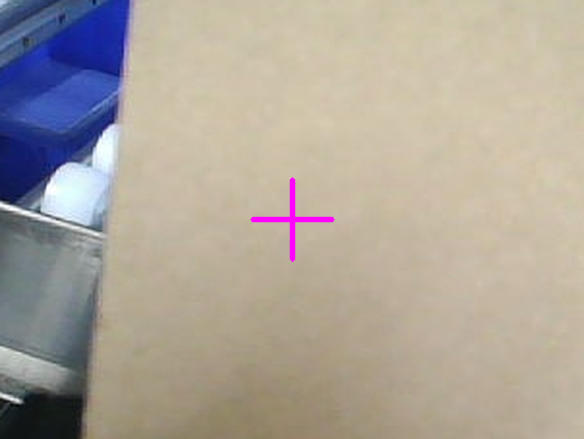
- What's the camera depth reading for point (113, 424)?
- About 0.086 m.
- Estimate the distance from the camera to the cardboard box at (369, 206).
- About 0.086 m.
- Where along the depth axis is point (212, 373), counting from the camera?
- About 0.086 m.
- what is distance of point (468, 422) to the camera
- About 0.084 m.
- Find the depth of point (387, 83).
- About 0.087 m.
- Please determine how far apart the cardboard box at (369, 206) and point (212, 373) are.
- About 0.021 m.
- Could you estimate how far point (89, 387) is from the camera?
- About 0.088 m.
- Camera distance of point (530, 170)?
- About 0.085 m.
